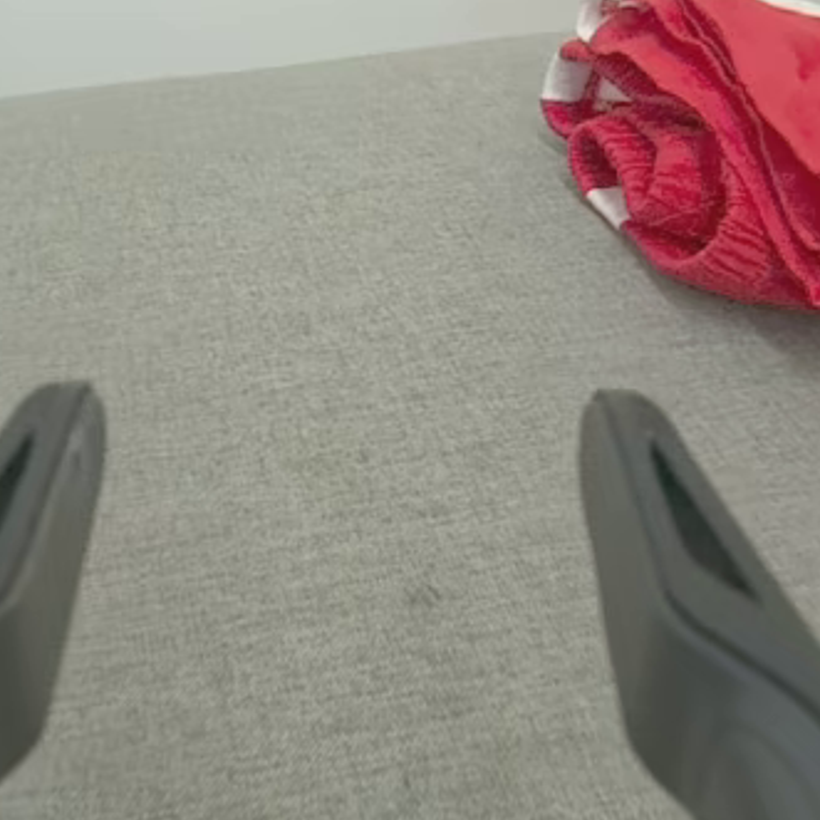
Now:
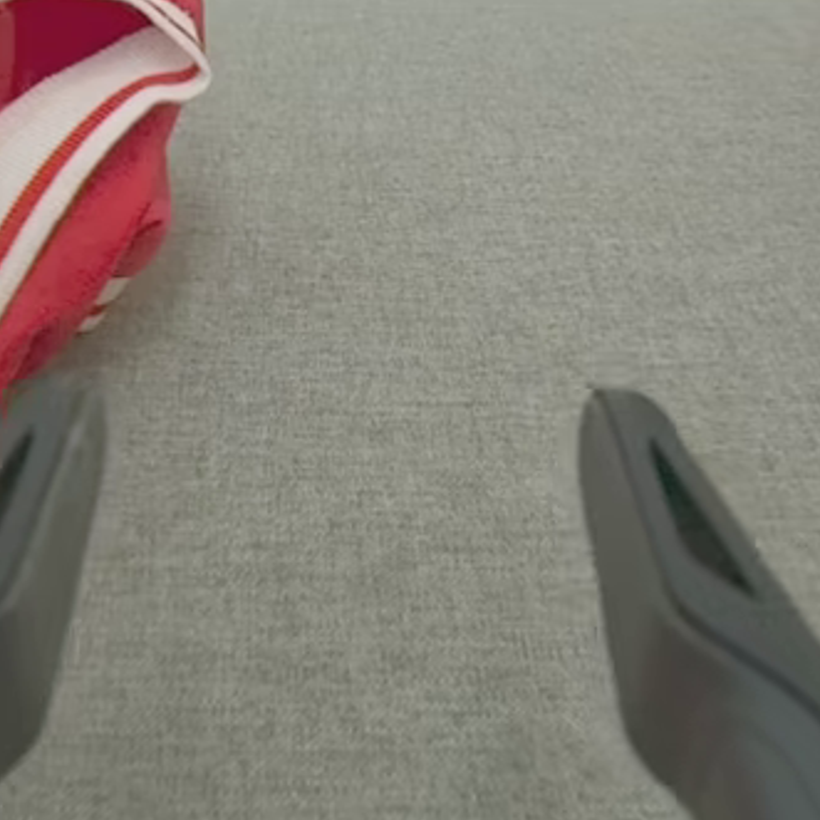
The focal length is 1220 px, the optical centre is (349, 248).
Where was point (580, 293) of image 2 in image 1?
[217, 337]
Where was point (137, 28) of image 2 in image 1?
moved
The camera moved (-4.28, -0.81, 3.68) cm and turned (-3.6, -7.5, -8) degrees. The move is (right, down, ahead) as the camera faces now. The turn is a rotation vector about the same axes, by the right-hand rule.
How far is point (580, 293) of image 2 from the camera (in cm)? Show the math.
Same point in image 1: (217, 337)
Lens distortion: small
Corrected for the turn = (217, 337) rotated by (3.6, 7.5, 8) degrees = (371, 252)
Parallax in x = 371 - 580 = -209 px
Pixels from centre = 371 - 349 = 22 px
Depth = (focal length * move right - pixels from centre * move ahead) / parallax = (1220 * (-4.28) - 22 * 3.68) / (-209) = (-5221.6 - 80.96) / (-209) = -5302.56 / (-209) = 25.4 cm
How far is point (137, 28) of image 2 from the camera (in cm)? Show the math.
Same point in image 1: it moved, so can't triangulate
Estimated depth: about 22.8 cm
